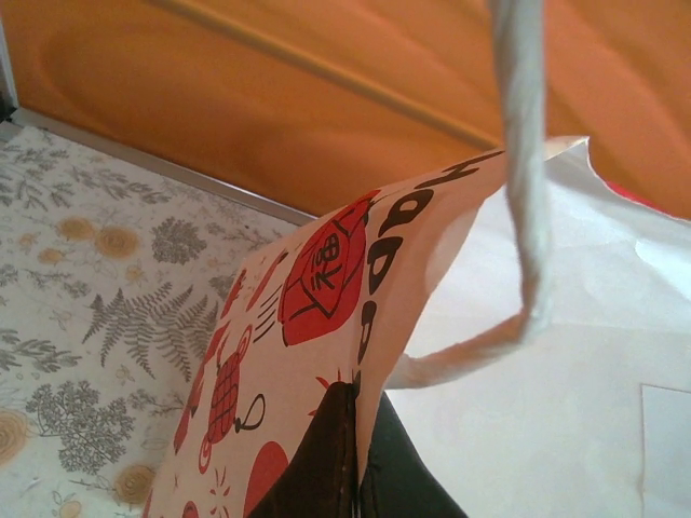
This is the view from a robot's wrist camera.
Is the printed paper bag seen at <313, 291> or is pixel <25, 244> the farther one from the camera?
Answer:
pixel <25, 244>
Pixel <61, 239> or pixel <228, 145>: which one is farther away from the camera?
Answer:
pixel <228, 145>
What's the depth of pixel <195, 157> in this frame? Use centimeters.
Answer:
~53.5 cm
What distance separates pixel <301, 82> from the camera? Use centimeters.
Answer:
~44.9 cm
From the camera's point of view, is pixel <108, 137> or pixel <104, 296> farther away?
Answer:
pixel <108, 137>
